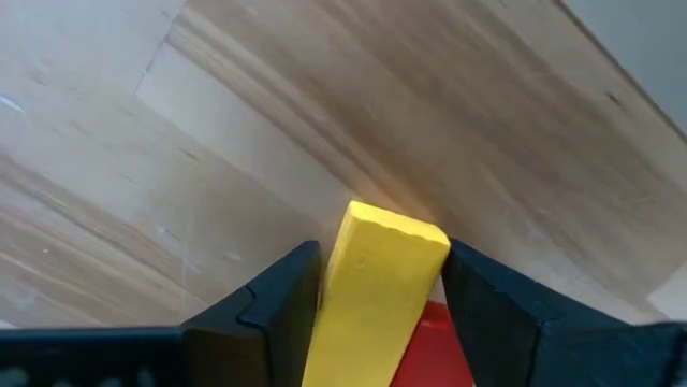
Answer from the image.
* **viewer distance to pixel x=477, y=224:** 11.2 centimeters
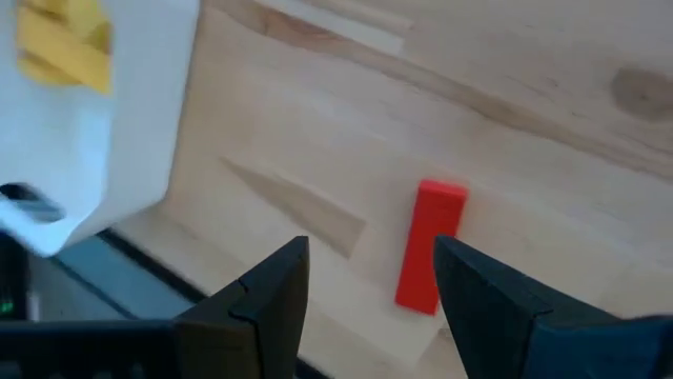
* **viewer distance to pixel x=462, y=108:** 17.3 centimeters
